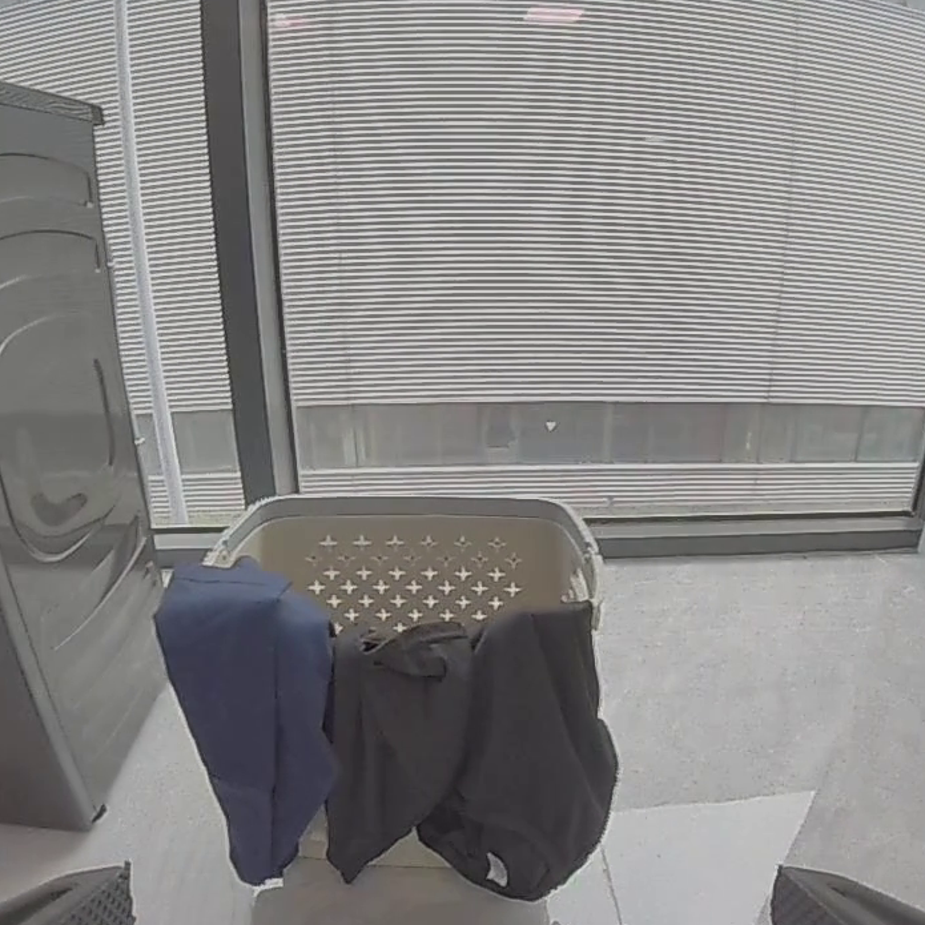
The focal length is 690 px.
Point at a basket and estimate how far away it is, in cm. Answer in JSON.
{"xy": [374, 560], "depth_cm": 83.2}
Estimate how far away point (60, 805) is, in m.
0.726
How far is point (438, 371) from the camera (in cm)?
131.7
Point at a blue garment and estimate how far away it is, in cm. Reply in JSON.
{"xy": [250, 659], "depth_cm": 56.2}
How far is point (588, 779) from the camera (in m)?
0.594
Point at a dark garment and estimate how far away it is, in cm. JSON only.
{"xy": [401, 688], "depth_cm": 56.1}
